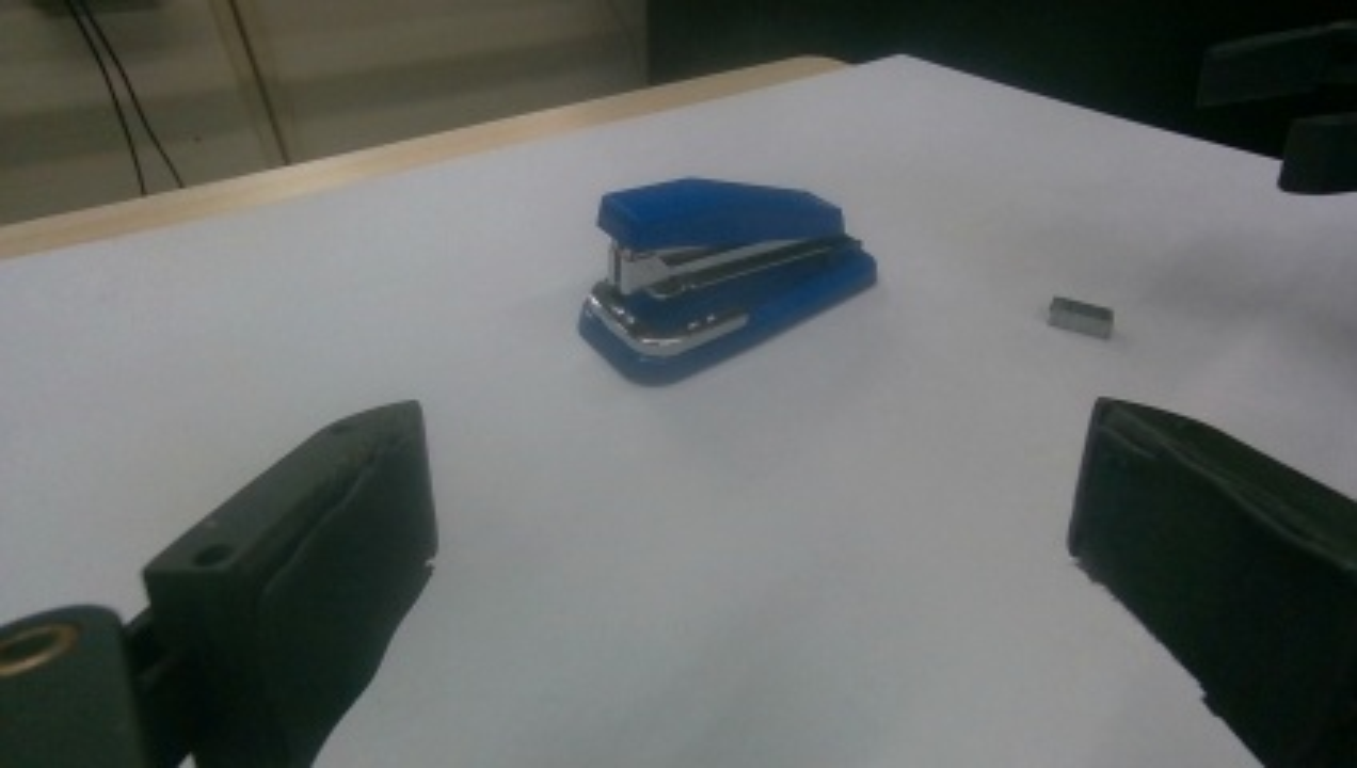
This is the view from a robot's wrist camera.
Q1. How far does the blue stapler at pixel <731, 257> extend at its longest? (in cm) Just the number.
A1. 11.3

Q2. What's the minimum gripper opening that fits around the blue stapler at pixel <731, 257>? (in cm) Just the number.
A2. 6.8

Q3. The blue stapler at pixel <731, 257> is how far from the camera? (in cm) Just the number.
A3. 27.6

